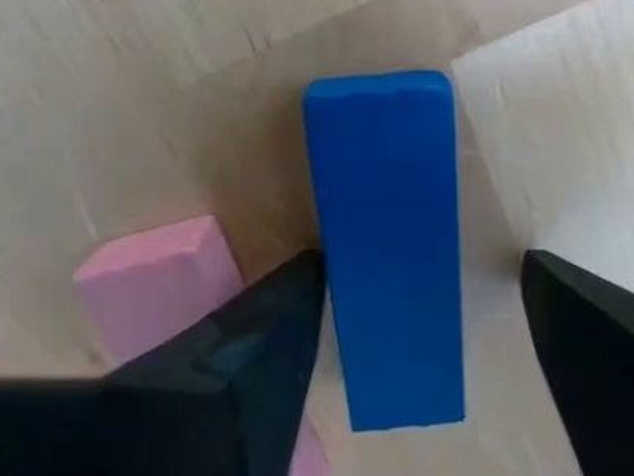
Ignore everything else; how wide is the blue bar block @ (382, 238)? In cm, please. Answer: 2.2 centimeters
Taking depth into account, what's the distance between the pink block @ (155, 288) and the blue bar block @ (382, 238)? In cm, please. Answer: 4.2 centimeters
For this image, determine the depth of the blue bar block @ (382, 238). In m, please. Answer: 0.086 meters
